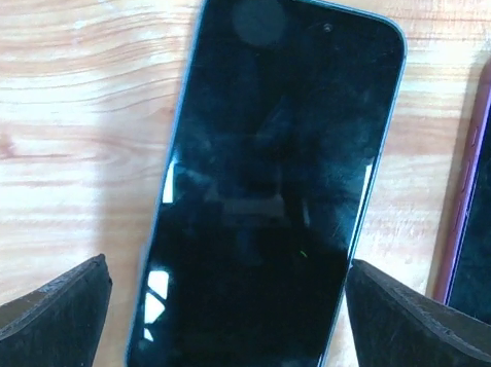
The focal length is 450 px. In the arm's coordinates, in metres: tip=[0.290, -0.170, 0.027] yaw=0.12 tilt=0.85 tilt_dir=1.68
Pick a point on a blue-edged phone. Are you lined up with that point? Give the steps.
Blue-edged phone: pixel (266, 193)
Spot straight below the gripper: (226, 265)
Gap right in the picture ≈ 0.013 m
Gap up in the picture ≈ 0.026 m
Picture right, in the arm's axes = (cos(yaw), sin(yaw)) = (cos(0.12), sin(0.12)) = (0.993, 0.120)
Picture up, in the arm's axes = (-sin(yaw), cos(yaw)) = (-0.120, 0.993)
Move = gap right · picture right + gap up · picture up = 0.013 · (0.993, 0.120) + 0.026 · (-0.120, 0.993) = (0.010, 0.027) m
Goal = tip + move = (0.290, -0.170) + (0.010, 0.027) = (0.300, -0.143) m
Length of the move = √(0.010² + 0.027²) = 0.029 m
Lined up (within 0.02 m)? 0.029 ≥ 0.02, so no
